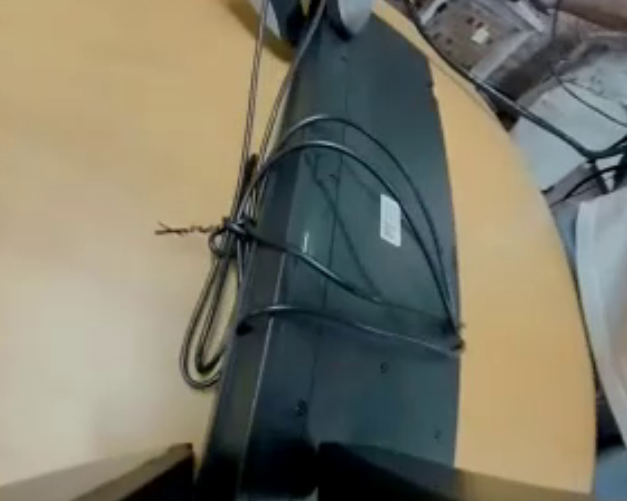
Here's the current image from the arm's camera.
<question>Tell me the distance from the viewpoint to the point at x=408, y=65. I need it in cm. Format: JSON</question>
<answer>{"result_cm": 21.0}</answer>
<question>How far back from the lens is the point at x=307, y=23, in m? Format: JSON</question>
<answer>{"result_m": 0.210}</answer>
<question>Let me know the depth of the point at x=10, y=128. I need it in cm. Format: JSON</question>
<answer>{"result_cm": 12.8}</answer>
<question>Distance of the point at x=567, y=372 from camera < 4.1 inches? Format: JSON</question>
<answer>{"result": false}</answer>
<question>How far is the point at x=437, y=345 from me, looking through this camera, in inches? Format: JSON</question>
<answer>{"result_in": 5.4}</answer>
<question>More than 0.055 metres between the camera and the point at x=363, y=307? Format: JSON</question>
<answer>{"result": true}</answer>
